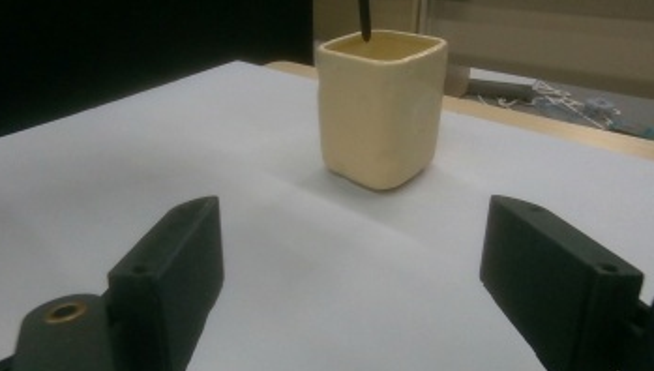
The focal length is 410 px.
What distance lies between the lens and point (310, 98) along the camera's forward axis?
20.86 inches

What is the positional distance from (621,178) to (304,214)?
265 mm

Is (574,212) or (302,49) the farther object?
(302,49)

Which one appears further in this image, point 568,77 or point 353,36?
point 568,77

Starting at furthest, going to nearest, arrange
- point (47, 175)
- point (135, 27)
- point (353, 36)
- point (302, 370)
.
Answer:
point (135, 27) → point (47, 175) → point (353, 36) → point (302, 370)

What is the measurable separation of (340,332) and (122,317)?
175 mm

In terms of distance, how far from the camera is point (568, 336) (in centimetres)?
7.4

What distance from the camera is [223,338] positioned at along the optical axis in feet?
0.739

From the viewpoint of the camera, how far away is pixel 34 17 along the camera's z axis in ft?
2.266

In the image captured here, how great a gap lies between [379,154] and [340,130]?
1.54 inches

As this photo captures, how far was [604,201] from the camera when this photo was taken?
1.044 ft

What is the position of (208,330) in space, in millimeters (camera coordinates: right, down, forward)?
(-68, 83, 230)

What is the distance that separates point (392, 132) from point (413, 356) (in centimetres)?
16.1

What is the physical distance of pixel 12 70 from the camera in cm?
68.8

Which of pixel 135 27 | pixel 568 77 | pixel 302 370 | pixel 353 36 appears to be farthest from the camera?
pixel 568 77

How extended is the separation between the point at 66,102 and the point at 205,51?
1.176 ft

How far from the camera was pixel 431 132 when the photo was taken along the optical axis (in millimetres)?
342

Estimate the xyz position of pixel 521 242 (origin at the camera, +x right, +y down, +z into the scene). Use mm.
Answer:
(41, 12, 86)

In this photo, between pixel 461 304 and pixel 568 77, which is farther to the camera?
pixel 568 77

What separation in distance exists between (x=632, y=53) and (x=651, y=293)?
4.624 feet

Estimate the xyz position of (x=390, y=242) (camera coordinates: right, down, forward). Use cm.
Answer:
(4.5, 4.0, 28.8)

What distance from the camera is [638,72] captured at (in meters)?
1.336

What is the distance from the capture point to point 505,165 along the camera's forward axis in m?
0.371
